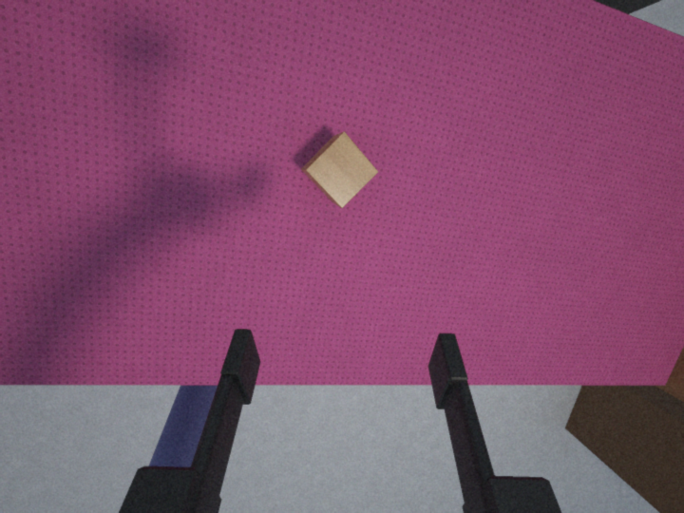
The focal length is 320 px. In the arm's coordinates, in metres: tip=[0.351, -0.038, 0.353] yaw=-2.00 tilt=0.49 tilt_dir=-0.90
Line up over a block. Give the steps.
Block: at (339, 169)
Where the gripper would land: (292, 222)
Error right in the picture ≈ 0.047 m
Error up in the picture ≈ 0.066 m
Picture right, in the arm's axes = (cos(yaw), sin(yaw)) = (cos(-2.00), sin(-2.00)) = (-0.416, -0.909)
Picture up, in the arm's axes = (-sin(yaw), cos(yaw)) = (0.909, -0.416)
Move = error right * picture right + error up * picture up = 0.047 * (-0.416, -0.909) + 0.066 * (0.909, -0.416) = (0.040, -0.070) m
New position = tip + move = (0.351, -0.038) + (0.040, -0.070) = (0.391, -0.108) m
Length of the move = sqrt(0.040^2 + (-0.070)^2) = 0.081 m
Already lined up (within 0.02 m)? 0.081 >= 0.02, so no
